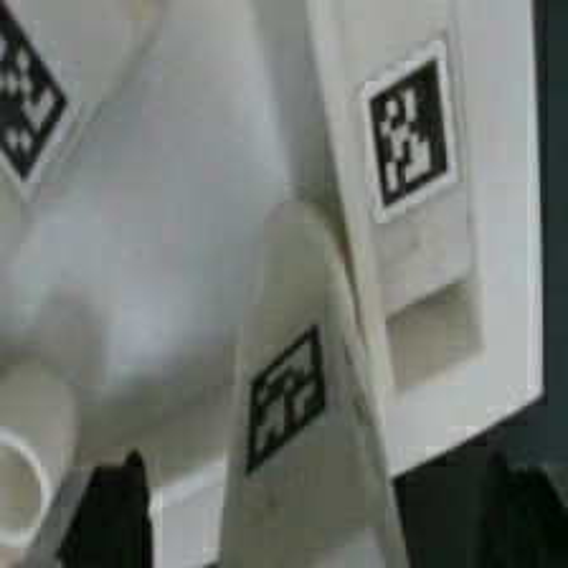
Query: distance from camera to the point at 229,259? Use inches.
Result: 6.1
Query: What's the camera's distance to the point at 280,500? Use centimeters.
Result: 7.8
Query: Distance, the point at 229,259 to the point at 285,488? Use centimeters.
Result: 8.4
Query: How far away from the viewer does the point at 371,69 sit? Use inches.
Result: 4.5
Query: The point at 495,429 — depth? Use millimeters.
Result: 184
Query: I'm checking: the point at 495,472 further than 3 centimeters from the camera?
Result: Yes.
